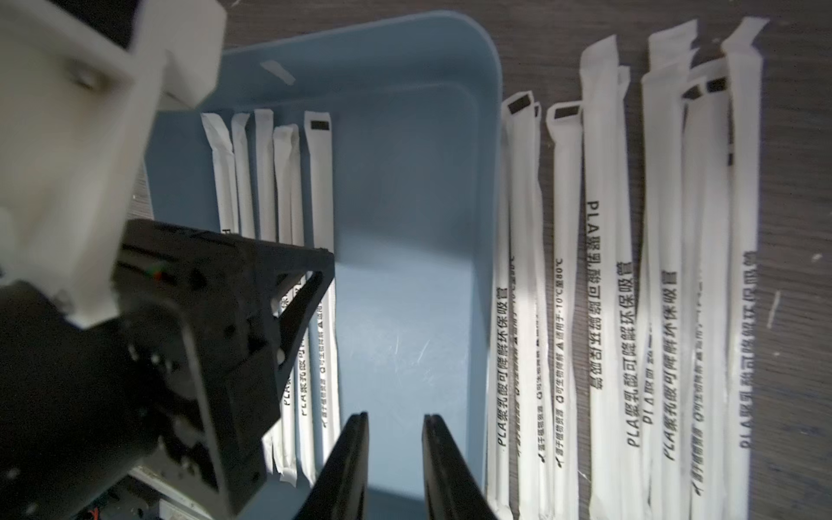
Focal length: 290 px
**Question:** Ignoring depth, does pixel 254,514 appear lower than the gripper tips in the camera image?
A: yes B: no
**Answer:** A

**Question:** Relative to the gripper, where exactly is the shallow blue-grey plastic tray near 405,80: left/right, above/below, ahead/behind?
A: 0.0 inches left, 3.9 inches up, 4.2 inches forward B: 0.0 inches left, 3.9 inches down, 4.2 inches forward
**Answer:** A

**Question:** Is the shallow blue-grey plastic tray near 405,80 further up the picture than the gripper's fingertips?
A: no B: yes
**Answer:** B

